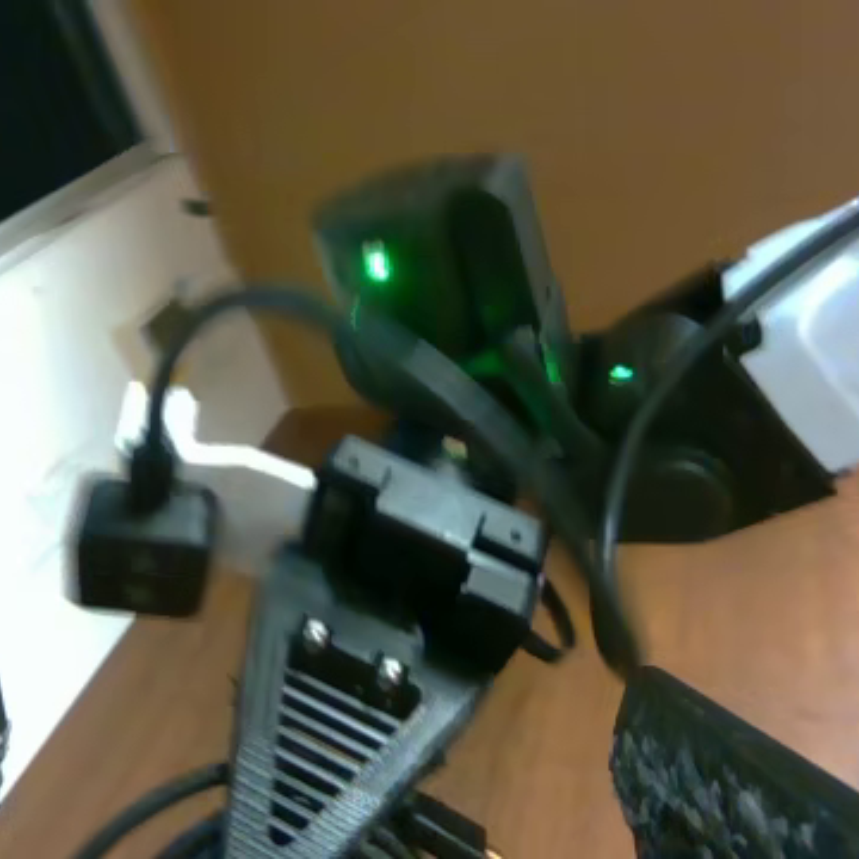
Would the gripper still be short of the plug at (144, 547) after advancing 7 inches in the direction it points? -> No
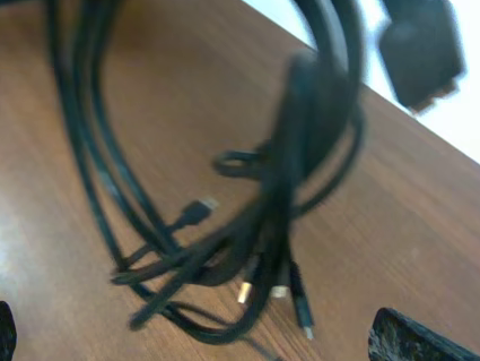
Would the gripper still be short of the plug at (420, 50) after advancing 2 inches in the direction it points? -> No
